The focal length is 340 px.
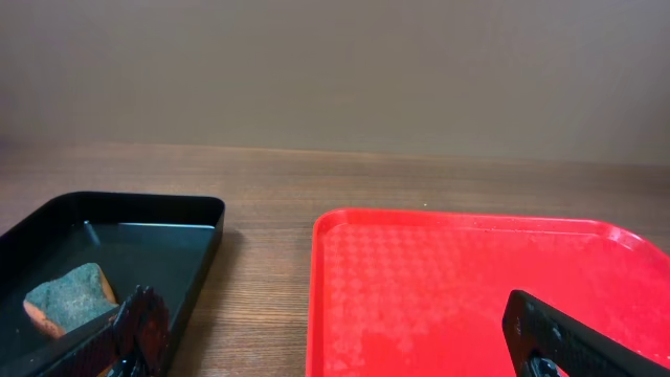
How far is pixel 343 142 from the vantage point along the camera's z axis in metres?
0.62

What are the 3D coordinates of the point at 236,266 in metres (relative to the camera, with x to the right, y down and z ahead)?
(-0.102, 0.079, 0.349)

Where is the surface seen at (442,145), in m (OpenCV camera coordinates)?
(0.197, -0.083, 0.628)

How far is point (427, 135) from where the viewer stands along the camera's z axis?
61.7cm

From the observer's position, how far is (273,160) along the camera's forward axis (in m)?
0.57

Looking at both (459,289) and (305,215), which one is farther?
(305,215)

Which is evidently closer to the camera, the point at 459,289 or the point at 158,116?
the point at 459,289

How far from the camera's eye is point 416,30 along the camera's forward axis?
525mm

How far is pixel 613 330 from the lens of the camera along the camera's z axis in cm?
30.7

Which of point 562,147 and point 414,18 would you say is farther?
point 562,147

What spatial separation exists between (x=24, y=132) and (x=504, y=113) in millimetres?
841

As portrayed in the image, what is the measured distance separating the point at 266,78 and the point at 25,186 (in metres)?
0.37

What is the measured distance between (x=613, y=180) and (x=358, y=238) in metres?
0.51

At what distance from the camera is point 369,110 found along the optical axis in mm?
589

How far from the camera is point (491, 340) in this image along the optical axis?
0.946 feet

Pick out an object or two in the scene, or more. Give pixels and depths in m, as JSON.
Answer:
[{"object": "tray", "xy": [157, 226], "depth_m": 0.388}, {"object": "sponge", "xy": [68, 296], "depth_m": 0.255}]

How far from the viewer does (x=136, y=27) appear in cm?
51.0

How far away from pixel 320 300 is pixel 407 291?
0.09 m
